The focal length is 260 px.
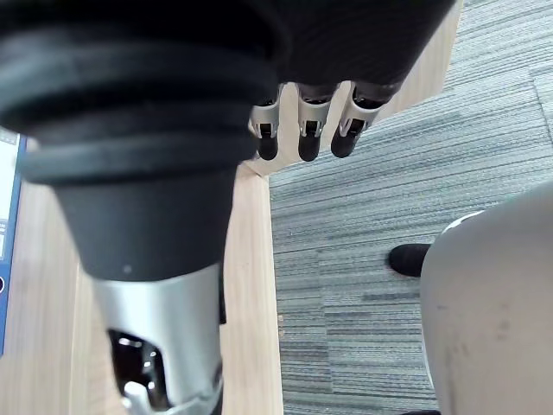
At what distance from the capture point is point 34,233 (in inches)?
11.41

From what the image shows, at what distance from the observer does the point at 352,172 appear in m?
0.605

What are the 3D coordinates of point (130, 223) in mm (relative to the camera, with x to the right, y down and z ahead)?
(-24, 1, 45)

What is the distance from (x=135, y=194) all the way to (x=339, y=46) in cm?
5.9

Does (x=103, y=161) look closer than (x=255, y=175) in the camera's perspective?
Yes

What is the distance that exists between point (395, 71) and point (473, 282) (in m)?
0.103

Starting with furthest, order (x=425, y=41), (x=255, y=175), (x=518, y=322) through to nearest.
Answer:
(x=255, y=175) > (x=518, y=322) > (x=425, y=41)

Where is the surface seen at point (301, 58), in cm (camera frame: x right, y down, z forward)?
(0.8, -4.2, 6.8)

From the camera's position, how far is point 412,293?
0.510m

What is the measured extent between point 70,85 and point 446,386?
0.577 feet

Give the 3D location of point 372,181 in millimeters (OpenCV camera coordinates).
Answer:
(231, -84, 581)

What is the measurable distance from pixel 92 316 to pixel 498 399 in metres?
0.304

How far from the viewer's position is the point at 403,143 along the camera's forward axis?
56.7 centimetres

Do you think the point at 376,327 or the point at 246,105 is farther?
the point at 376,327

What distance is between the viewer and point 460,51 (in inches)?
21.55

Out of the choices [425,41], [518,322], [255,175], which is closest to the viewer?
[425,41]

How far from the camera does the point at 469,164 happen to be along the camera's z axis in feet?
1.662

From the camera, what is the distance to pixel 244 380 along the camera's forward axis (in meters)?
0.562

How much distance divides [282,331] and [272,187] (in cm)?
36.0

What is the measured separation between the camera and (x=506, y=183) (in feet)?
1.560

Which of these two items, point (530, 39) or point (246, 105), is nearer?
point (246, 105)

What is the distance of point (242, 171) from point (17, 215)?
415mm

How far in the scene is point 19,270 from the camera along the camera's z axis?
11.39 inches
